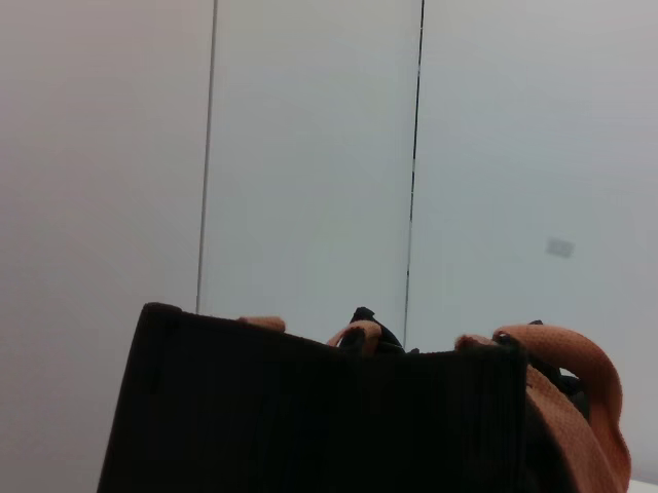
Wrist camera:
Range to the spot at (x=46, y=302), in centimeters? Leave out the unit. 43.2
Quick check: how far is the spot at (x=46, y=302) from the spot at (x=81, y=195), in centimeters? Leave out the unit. 7.9
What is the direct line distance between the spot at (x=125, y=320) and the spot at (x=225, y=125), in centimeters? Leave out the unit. 20.2
